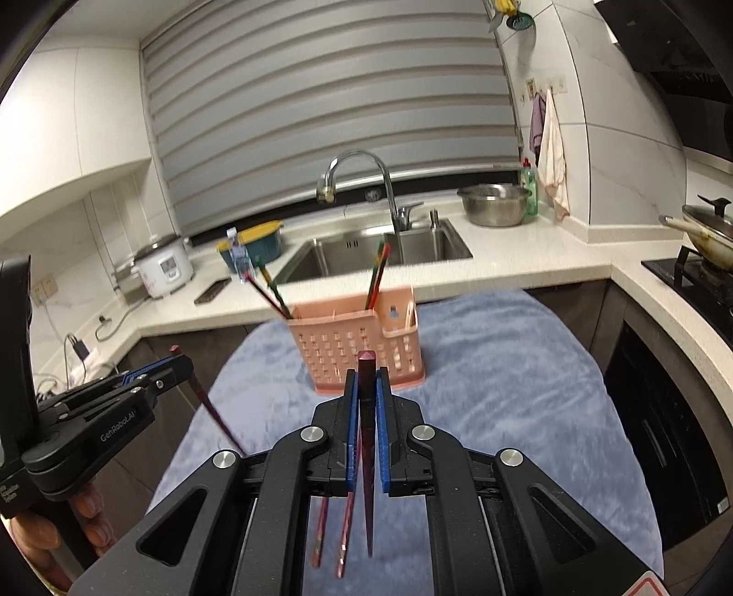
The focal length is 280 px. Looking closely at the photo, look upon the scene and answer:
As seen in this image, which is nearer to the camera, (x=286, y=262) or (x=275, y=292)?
(x=275, y=292)

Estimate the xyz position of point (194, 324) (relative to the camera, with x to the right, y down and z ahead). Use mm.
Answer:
(-520, 49, 738)

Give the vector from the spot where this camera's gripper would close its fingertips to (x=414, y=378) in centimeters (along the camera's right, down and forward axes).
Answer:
(7.1, 7.2, 30.1)

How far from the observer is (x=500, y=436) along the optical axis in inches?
12.11

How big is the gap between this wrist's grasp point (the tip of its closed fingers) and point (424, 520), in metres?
0.233

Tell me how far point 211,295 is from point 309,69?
965 millimetres

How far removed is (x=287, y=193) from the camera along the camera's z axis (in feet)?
3.710

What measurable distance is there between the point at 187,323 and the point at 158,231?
894 mm

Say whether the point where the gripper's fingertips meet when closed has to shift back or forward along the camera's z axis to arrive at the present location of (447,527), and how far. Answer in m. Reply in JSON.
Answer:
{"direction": "back", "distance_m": 0.085}

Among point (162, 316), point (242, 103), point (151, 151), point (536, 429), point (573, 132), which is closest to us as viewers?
point (536, 429)

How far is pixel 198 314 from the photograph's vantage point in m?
0.744

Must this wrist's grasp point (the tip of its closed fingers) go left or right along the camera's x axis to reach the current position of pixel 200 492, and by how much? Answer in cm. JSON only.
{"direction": "left", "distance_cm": 4.3}

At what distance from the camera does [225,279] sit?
0.923m

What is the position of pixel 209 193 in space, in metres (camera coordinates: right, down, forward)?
(-0.767, -0.553, 1.137)

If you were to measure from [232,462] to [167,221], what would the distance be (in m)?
1.600

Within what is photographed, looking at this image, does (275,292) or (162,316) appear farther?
(162,316)

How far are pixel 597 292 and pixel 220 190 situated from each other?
4.977ft

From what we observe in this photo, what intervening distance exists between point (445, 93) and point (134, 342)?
1509mm

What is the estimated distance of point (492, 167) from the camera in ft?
3.243

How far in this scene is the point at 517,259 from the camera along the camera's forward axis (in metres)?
0.635

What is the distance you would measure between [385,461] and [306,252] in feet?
3.391

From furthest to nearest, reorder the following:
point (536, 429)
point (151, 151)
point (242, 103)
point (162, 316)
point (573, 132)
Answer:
point (151, 151) → point (242, 103) → point (162, 316) → point (573, 132) → point (536, 429)

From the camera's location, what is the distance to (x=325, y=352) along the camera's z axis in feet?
1.359

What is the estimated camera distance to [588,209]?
1.964 feet

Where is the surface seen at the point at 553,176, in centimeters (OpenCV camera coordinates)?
(56.3, -40.0, 66.1)

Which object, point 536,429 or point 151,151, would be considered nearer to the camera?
point 536,429

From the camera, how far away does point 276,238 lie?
97.4 centimetres
